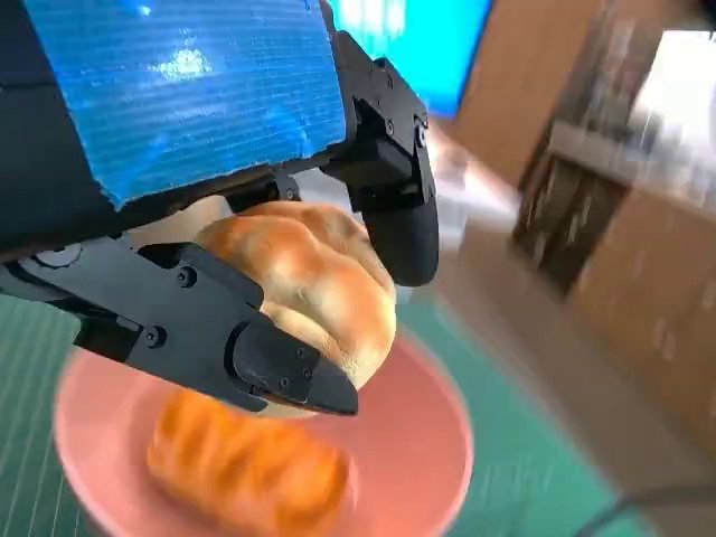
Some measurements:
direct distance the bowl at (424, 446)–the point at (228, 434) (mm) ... 100
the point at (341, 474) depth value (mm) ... 219
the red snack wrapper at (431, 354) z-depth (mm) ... Can't see any red snack wrapper
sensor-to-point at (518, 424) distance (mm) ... 371
